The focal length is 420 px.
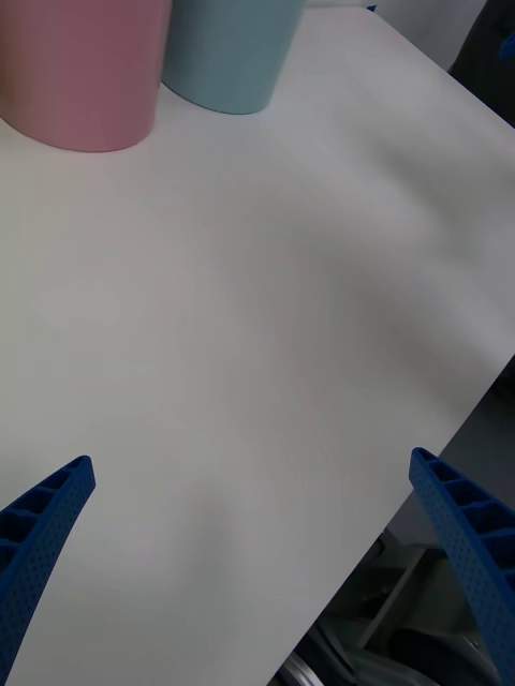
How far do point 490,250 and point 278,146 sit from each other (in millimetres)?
281

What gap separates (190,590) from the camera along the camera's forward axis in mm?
230

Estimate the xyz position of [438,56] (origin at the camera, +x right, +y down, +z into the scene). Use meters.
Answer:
(0.511, -0.810, 1.168)

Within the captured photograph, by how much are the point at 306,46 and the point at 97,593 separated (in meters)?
0.741

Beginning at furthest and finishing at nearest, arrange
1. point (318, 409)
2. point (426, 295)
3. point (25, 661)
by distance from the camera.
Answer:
point (426, 295) > point (318, 409) > point (25, 661)

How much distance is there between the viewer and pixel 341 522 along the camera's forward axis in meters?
0.276

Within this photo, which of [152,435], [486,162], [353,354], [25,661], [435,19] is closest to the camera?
[25,661]

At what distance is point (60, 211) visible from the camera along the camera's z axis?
13.31 inches

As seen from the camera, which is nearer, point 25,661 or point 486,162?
point 25,661

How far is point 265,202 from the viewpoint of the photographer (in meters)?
0.421

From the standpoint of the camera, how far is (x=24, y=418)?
247mm

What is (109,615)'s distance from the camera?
21.3 cm

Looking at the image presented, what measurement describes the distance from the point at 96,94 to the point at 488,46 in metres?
0.865

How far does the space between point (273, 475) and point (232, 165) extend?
31.8 centimetres

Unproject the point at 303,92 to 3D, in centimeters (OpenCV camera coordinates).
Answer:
(6.4, -34.0, 56.2)

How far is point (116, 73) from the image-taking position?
0.333 m

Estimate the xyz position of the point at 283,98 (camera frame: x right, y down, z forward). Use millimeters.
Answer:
(36, -319, 539)

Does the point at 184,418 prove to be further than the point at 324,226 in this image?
No

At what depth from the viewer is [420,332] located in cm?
39.0

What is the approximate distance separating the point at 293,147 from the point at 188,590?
1.489 feet

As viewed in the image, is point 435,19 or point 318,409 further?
point 435,19

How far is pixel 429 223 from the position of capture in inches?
19.31

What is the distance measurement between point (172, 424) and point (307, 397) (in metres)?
0.103
